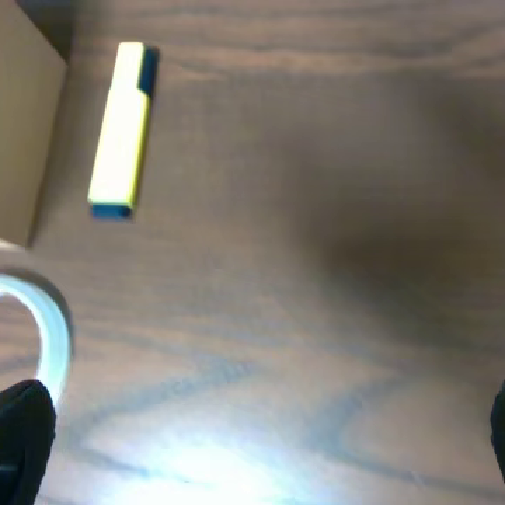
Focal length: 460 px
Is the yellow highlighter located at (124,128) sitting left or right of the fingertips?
left
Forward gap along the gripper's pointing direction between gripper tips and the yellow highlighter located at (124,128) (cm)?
21
